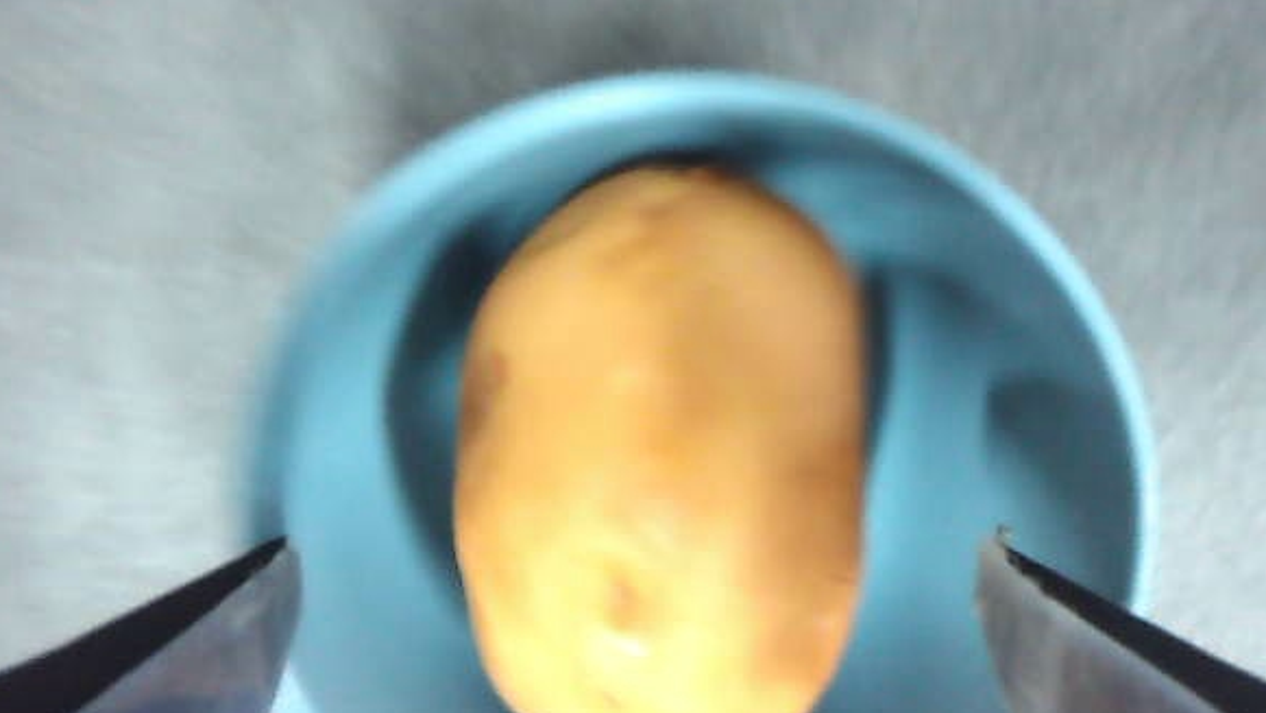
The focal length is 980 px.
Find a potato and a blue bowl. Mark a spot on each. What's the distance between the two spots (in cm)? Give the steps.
Potato: at (661, 454), depth: about 13.8 cm
Blue bowl: at (1031, 421), depth: about 15.1 cm
Gap in the image plane: about 5.7 cm
Depth gap = 15.1 - 13.8 = 1.3 cm
Total distance = sqrt(gap in the image plane^2 + depth gap^2) = sqrt(5.7^2 + 1.3^2) = 5.8 cm
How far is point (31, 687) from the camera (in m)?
0.088
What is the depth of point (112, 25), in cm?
16.9
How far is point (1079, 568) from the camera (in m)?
0.146
